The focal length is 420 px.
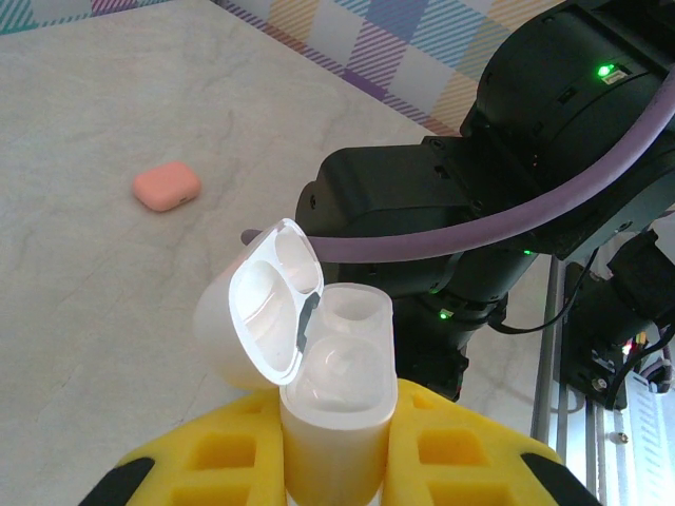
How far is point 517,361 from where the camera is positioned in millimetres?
419

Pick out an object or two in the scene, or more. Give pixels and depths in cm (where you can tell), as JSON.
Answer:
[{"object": "cable", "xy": [475, 227]}, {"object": "open white charging case", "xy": [338, 369], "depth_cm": 8.0}]

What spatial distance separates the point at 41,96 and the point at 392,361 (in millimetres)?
510

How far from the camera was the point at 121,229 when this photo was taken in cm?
36.3

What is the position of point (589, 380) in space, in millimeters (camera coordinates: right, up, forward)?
(265, -130, 422)

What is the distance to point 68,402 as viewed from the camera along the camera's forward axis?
0.27 meters

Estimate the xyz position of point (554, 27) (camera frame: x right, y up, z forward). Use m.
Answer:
(0.085, 0.087, 0.156)

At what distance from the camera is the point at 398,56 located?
2.326 feet

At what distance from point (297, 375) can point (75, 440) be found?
0.25 meters

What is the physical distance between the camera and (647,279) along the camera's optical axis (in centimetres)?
39.6

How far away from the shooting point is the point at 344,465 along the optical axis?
0.228ft

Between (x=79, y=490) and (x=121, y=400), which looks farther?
(x=121, y=400)

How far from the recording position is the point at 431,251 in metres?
0.12

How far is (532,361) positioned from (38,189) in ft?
1.64

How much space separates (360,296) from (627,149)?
0.300ft

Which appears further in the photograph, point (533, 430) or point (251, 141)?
point (251, 141)

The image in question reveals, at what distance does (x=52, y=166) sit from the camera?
38.2 cm

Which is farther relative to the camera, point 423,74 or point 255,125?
point 423,74
